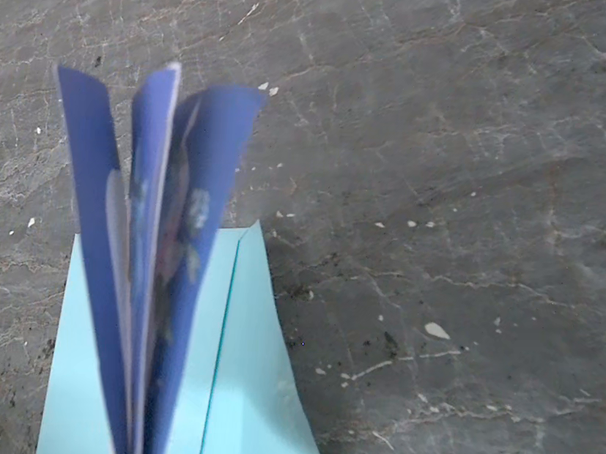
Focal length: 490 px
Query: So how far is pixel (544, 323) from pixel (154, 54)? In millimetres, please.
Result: 254 mm.
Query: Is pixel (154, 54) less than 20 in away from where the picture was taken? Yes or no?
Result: Yes.
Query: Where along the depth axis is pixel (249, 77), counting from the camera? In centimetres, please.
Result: 30.6 cm.
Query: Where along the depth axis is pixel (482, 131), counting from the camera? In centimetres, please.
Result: 27.5 cm.
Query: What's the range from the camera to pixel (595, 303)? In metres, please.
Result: 0.243 m.
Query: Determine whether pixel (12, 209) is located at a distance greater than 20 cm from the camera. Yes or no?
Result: Yes.
